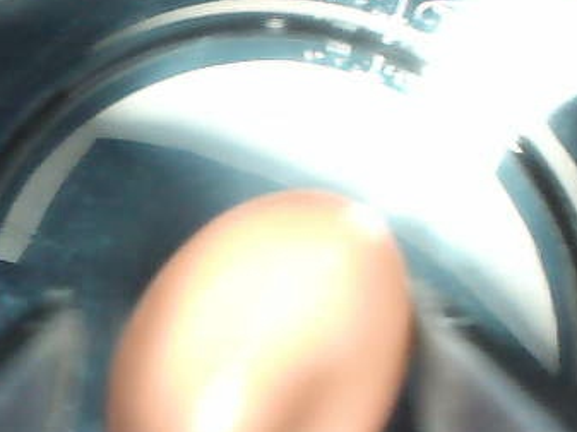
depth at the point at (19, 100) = 16 centimeters
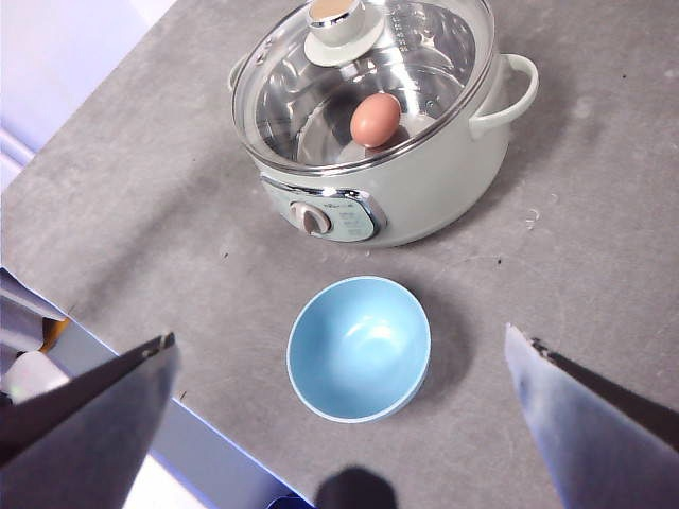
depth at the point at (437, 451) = 37 centimeters
